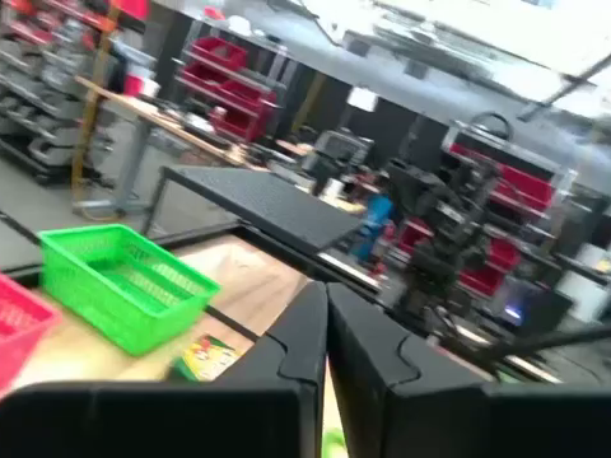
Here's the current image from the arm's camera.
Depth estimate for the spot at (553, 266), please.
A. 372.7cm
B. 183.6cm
A
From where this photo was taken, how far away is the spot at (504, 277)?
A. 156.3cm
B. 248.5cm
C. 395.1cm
C
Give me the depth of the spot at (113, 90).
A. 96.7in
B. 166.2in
A
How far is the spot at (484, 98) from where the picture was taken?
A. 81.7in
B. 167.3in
B
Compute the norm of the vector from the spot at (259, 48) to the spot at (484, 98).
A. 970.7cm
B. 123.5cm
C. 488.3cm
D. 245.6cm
D
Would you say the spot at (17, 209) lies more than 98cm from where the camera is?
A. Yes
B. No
A
